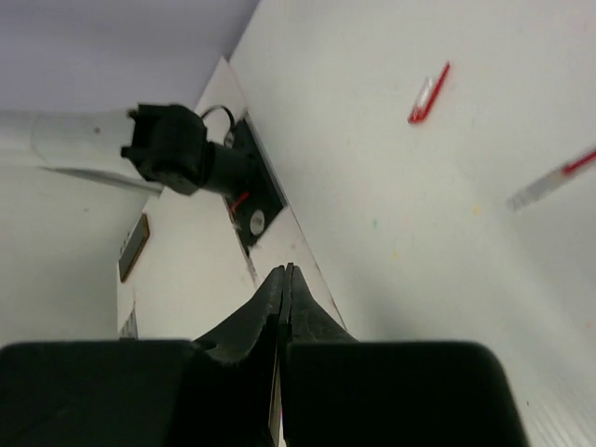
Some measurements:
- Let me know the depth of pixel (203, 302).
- About 53.3 centimeters.
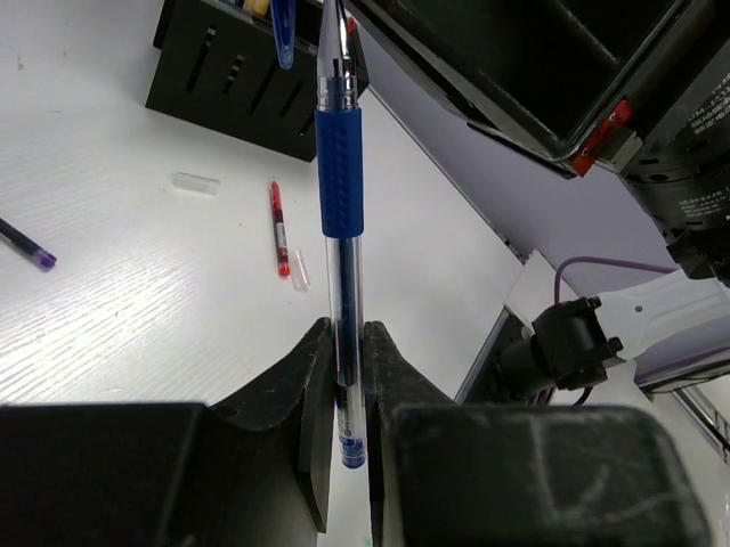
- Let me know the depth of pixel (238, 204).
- About 44.3 centimeters.
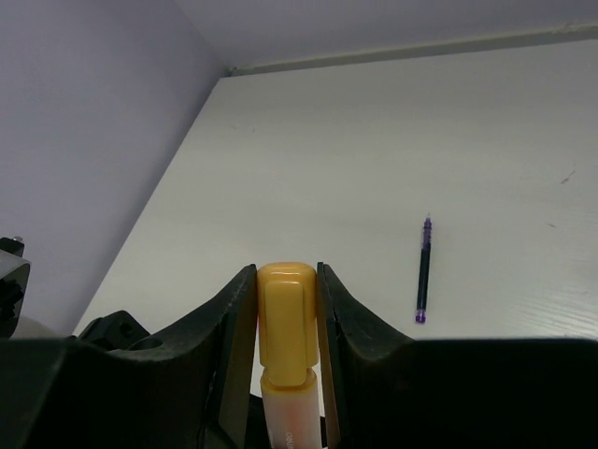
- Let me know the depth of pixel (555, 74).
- About 41.8 centimeters.
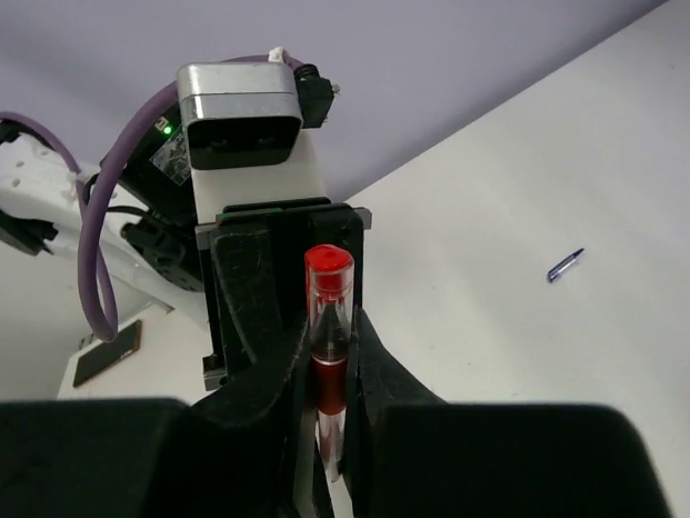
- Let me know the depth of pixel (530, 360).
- About 42.4 centimeters.
